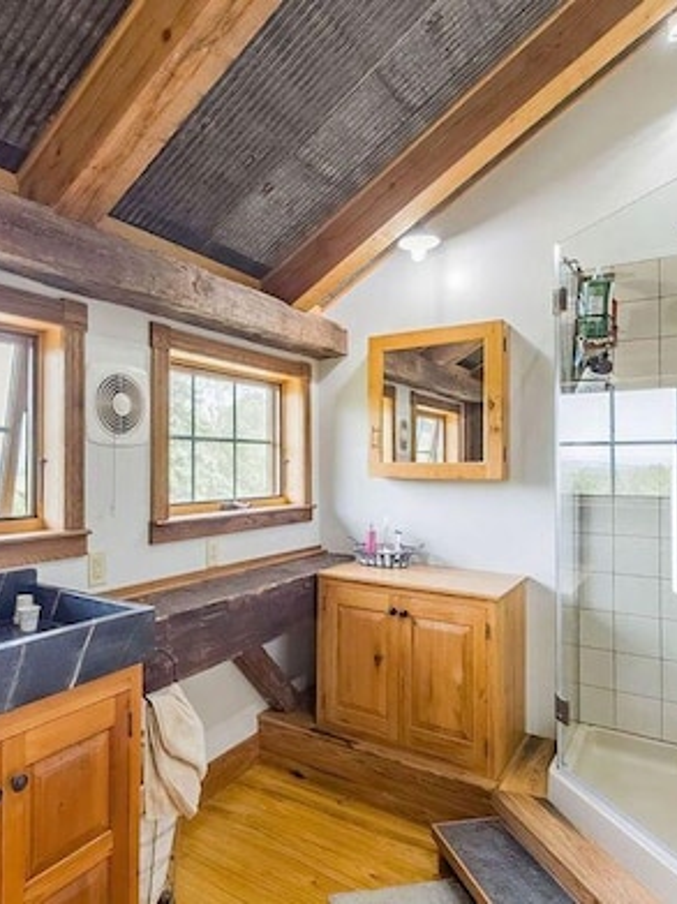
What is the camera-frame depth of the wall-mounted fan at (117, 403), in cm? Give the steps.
Opposite edges: (117, 364), (117, 444)
True size across the line of sight ≈ 30.4 cm
Size in the image = 444 − 364 = 80 px
Focal length ≈ 610 px
Distance from the camera = focal length × true size ÷ size in the image = 610 × 30.4 ÷ 80 = 231.8 cm
